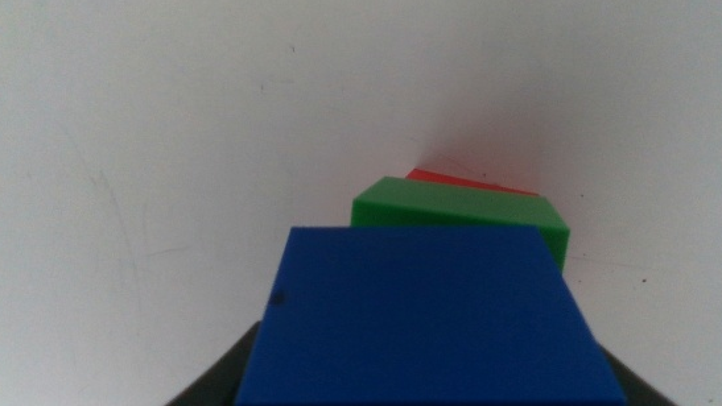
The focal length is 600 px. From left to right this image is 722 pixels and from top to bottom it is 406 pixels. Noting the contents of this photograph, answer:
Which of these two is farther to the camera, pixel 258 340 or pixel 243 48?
pixel 243 48

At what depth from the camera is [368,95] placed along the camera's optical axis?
0.229 metres

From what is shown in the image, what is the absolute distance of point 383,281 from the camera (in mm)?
103

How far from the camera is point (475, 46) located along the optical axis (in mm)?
220

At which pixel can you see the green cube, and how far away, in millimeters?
(469,211), 133 millimeters

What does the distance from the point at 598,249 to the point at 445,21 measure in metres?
0.102

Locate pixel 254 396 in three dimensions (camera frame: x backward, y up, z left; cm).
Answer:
(-8.0, -2.6, 1.4)

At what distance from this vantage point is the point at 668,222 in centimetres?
21.6

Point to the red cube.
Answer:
(462,182)

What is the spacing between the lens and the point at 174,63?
0.241m

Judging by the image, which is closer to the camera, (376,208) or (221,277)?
(376,208)

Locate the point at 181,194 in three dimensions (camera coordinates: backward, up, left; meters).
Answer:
(-0.247, 0.003, 0.074)

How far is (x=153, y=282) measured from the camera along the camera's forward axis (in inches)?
10.02

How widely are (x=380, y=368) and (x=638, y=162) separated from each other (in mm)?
170

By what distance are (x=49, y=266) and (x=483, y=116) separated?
195 mm

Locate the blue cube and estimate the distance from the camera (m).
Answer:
(425,336), 0.089 m

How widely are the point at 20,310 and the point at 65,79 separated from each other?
10.5cm

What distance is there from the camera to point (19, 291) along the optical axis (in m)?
0.268

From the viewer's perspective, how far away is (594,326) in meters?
0.224

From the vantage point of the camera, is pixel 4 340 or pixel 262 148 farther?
pixel 4 340
